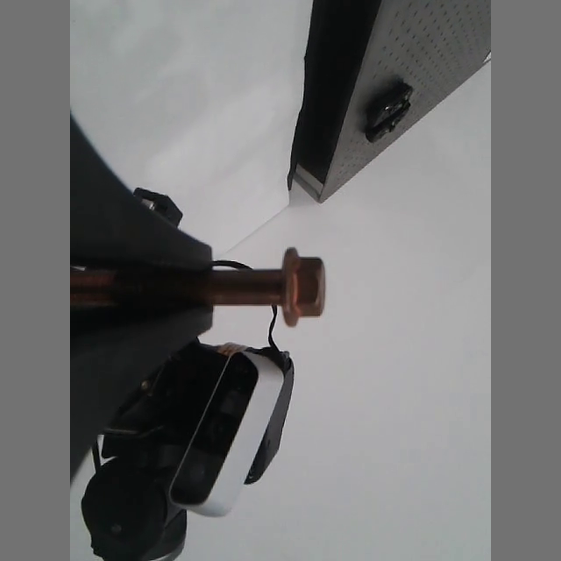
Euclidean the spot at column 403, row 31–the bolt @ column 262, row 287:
62 centimetres
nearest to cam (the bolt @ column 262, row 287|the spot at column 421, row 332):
the bolt @ column 262, row 287
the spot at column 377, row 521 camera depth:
73 centimetres
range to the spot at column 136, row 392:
20 centimetres
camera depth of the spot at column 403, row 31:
60 centimetres
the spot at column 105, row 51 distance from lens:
34 centimetres
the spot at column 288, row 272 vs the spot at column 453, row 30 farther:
the spot at column 453, row 30
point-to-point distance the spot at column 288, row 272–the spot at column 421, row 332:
80 centimetres
